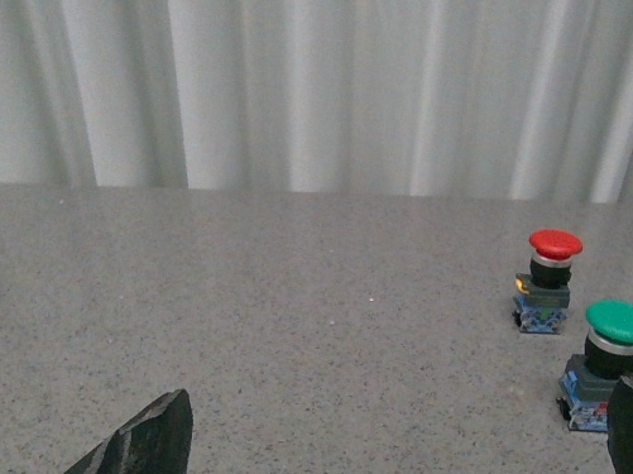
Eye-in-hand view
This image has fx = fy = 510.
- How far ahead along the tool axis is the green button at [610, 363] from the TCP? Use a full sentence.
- The approach depth from the fingertips to the green button at [610, 363] is about 145 mm.
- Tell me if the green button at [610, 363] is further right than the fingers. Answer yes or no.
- Yes
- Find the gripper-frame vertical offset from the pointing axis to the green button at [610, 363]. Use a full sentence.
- The up/down offset of the green button at [610, 363] from the tool axis, in the end effector's frame, is 103 mm down.
